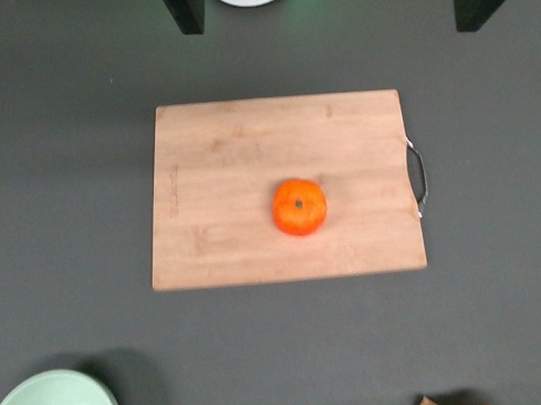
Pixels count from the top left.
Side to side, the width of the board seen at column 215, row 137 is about 326 mm.
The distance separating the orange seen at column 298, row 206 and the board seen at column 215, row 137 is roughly 160 mm.
